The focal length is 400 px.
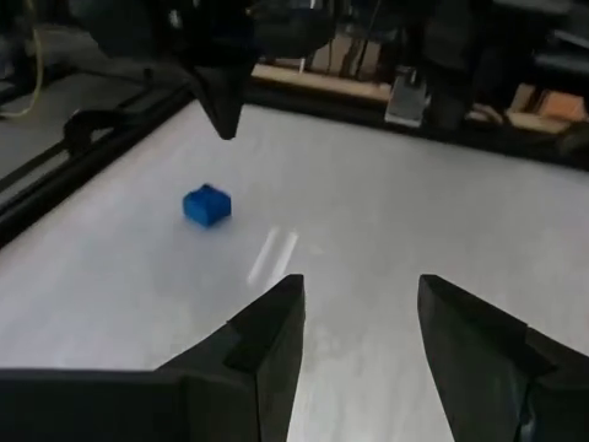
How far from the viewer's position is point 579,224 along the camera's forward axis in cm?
40.9

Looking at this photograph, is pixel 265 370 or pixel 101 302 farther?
pixel 101 302

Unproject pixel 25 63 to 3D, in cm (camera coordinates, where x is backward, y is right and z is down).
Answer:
(-294.4, -194.3, -114.0)

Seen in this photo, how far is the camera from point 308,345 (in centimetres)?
27.9

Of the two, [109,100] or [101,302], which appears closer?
[101,302]

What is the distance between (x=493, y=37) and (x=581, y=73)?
34.8 centimetres

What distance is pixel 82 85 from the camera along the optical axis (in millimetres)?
2721

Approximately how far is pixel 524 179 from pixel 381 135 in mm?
188

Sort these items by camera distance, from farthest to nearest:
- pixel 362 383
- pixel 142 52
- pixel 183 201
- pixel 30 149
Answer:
pixel 30 149 → pixel 183 201 → pixel 362 383 → pixel 142 52

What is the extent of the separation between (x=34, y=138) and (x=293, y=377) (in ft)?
8.395

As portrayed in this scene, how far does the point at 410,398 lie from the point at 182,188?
0.291 metres

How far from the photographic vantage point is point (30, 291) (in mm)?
302

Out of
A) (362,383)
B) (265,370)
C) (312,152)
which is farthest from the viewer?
(312,152)

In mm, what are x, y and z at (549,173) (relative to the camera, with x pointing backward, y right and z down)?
(-488, 324, -60)

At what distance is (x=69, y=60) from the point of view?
292.7cm

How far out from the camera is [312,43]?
0.242 m

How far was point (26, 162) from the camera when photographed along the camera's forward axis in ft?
6.543

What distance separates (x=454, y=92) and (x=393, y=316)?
33.6 cm

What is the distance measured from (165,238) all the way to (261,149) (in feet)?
0.596

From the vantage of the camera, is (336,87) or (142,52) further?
(336,87)

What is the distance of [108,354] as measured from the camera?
26.6 cm

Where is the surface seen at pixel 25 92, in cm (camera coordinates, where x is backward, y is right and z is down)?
(-261.3, -172.6, -82.3)

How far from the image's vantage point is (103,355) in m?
0.265
